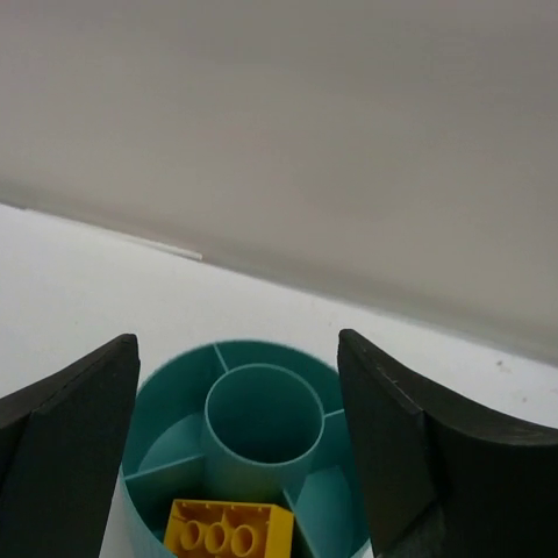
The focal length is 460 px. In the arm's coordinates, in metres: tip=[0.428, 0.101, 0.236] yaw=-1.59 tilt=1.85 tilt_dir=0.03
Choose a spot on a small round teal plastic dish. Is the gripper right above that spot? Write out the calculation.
Small round teal plastic dish: at (237, 421)
Spot straight below the gripper: (207, 536)
Offset right in the picture ≈ 0.013 m
Offset up in the picture ≈ 0.070 m
Picture right, in the arm's axes = (cos(yaw), sin(yaw)) = (cos(-1.59), sin(-1.59)) = (-0.019, -1.000)
Picture up, in the arm's axes = (-sin(yaw), cos(yaw)) = (1.000, -0.019)
Move = offset right · picture right + offset up · picture up = 0.013 · (-0.019, -1.000) + 0.070 · (1.000, -0.019) = (0.070, -0.014) m
Target = tip + move = (0.428, 0.101) + (0.070, -0.014) = (0.498, 0.087) m
Distance to move = √(0.070² + (-0.014)²) = 0.071 m
Lined up (within 0.02 m)? 0.071 ≥ 0.02, so no
